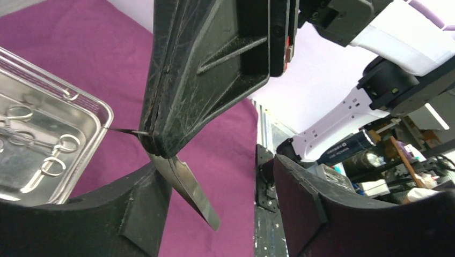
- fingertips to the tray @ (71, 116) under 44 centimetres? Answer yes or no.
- yes
